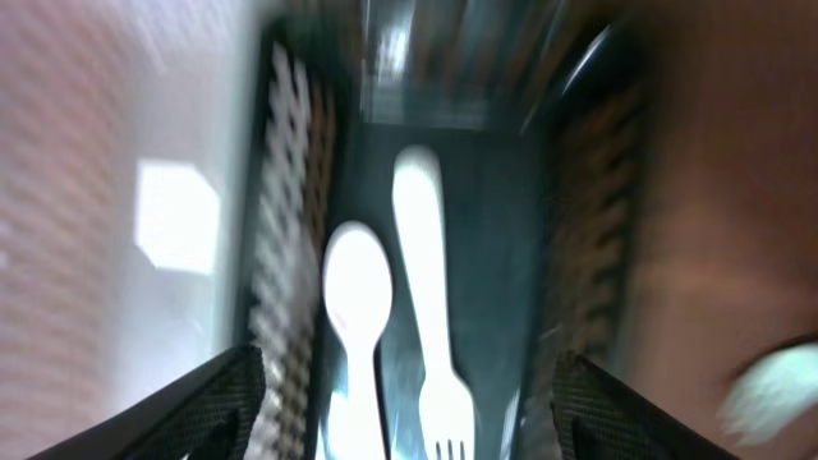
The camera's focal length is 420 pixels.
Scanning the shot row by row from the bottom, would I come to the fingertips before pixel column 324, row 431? no
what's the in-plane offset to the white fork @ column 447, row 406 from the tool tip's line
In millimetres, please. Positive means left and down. (-22, 107)
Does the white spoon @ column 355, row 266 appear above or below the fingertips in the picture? above
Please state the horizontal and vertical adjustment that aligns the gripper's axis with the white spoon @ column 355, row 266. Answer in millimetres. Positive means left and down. (28, 43)
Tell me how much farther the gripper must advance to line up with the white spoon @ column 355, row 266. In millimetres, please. 128
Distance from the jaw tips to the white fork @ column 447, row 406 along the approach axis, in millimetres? 90
